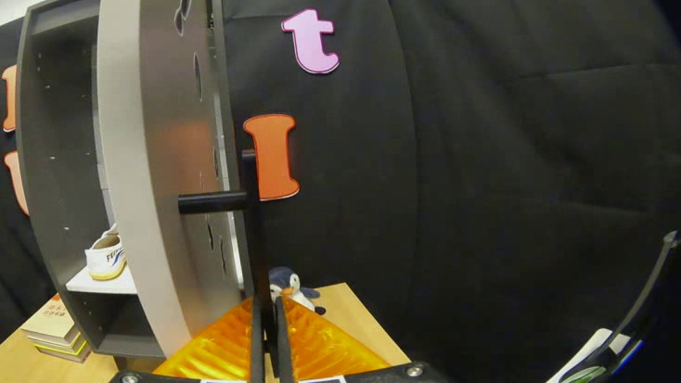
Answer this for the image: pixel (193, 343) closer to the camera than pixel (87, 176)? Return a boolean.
true

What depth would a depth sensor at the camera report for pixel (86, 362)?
0.436 m.

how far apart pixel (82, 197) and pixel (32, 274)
My estimate is 0.714 m.

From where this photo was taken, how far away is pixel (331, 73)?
Approximately 0.918 m.

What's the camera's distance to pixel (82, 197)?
Pixel (82, 197) sits about 0.478 m away.

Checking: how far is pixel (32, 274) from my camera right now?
0.657 m from the camera.

